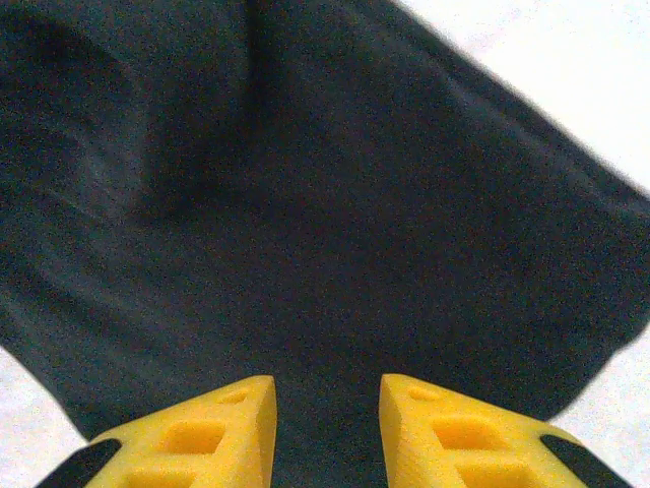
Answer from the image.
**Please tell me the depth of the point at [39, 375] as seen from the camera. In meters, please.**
0.214 meters.

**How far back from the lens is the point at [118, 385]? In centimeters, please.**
19.6 centimeters.

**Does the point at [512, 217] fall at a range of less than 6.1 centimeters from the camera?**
No.

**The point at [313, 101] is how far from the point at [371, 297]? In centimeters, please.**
7.6 centimeters.

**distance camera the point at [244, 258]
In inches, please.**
6.4 inches.

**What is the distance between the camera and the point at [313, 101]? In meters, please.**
0.146 meters.

